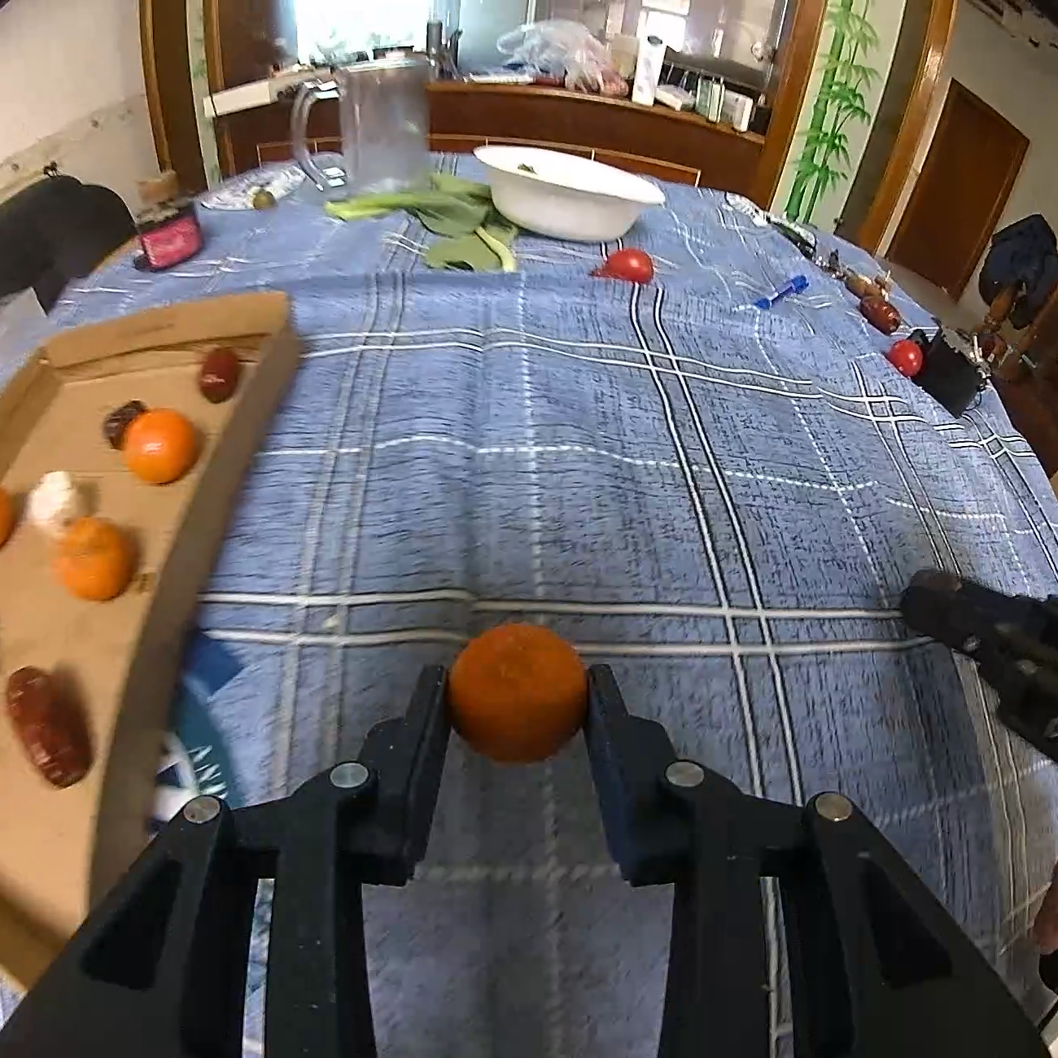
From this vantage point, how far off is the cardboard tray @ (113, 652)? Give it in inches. ~5.4in
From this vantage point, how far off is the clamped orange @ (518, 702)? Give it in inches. ~4.0in
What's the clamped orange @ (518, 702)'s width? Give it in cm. ~3.0cm
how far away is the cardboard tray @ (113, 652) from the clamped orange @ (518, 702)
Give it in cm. ~15.2cm
